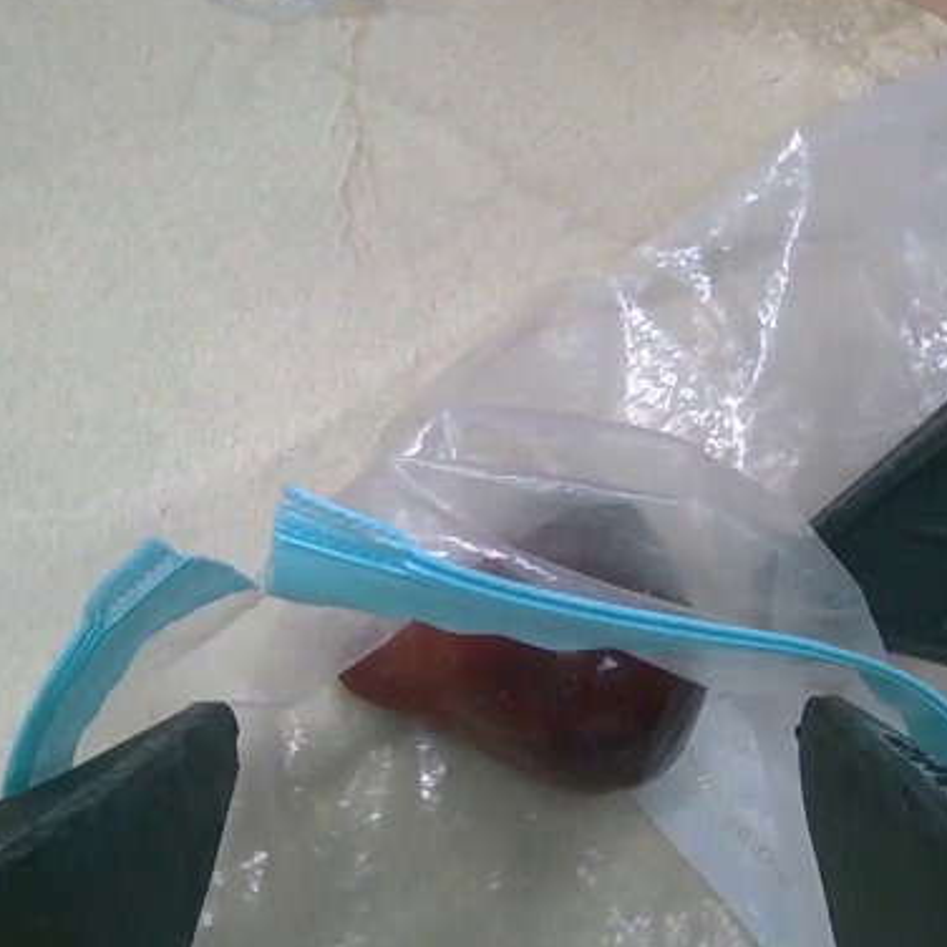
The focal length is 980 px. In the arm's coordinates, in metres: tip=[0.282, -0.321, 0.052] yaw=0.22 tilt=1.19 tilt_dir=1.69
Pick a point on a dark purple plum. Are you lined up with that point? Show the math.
Dark purple plum: at (537, 686)
Spot straight below the gripper: (485, 746)
Gap right in the picture: about 0.007 m
Gap up in the picture: about 0.009 m
Picture right, in the arm's axes = (cos(yaw), sin(yaw)) = (cos(0.22), sin(0.22)) = (0.976, 0.218)
Picture up, in the arm's axes = (-sin(yaw), cos(yaw)) = (-0.218, 0.976)
Move = gap right * picture right + gap up * picture up = 0.007 * (0.976, 0.218) + 0.009 * (-0.218, 0.976) = (0.005, 0.010) m
New position = tip + move = (0.282, -0.321) + (0.005, 0.010) = (0.287, -0.311) m
Distance to move = sqrt(0.005^2 + 0.010^2) = 0.011 m
Lined up (within 0.02 m)? 0.011 < 0.02, so yes
